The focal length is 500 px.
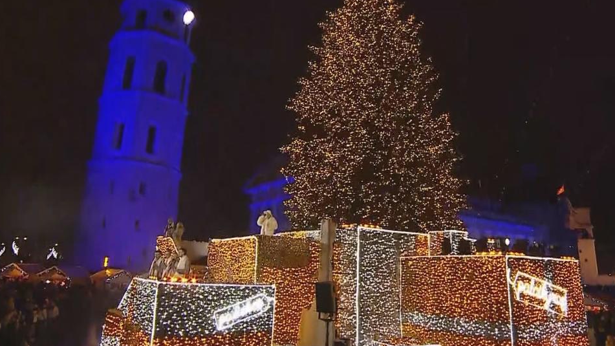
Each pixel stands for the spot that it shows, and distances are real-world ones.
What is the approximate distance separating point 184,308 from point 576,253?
41.3 m

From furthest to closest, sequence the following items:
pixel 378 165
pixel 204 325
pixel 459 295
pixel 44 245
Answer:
pixel 44 245 > pixel 378 165 > pixel 459 295 > pixel 204 325

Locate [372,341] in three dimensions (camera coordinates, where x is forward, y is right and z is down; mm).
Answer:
(10807, 1368, 3575)

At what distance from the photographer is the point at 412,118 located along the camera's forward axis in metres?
14.2

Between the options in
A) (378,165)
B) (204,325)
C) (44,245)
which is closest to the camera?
(204,325)

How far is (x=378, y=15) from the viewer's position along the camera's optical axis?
1470 cm

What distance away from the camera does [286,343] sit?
1052cm

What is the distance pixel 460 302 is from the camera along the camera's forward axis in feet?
33.4

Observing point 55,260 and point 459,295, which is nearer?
point 459,295

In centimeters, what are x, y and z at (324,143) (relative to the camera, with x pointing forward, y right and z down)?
(1396, 46, -84)

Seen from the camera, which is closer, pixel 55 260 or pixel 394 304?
pixel 394 304

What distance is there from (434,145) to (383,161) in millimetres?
1698

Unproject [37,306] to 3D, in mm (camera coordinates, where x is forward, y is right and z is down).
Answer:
(17655, -9751, 4840)

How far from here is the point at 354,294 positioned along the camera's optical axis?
1081 cm

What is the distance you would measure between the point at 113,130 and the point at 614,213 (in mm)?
42383

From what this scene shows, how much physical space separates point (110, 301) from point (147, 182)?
14294 millimetres

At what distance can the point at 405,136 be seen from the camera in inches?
552

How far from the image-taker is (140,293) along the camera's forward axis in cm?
908

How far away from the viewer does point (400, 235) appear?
1160cm

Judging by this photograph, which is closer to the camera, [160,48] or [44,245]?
[160,48]

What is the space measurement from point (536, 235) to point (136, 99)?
37.1 metres

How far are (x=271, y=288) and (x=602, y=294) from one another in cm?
2150

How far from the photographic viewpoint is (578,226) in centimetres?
4262
